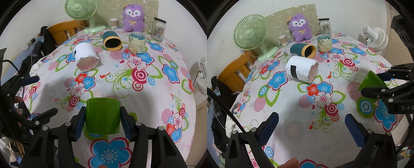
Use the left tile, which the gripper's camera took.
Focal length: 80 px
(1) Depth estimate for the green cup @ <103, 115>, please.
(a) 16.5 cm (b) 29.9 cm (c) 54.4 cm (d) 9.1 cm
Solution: (d)
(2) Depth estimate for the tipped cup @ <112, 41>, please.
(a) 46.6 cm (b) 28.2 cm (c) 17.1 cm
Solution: (b)
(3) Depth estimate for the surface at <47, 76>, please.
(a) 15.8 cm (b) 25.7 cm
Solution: (b)
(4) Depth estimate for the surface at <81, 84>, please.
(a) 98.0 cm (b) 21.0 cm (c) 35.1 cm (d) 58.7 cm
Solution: (b)
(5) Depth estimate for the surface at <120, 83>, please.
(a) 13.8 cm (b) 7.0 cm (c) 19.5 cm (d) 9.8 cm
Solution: (c)
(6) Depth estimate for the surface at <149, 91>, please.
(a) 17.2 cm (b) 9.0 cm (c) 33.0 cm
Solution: (a)
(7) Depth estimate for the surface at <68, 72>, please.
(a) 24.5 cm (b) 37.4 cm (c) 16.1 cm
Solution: (a)
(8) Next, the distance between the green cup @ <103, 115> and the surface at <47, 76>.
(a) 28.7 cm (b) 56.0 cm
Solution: (a)
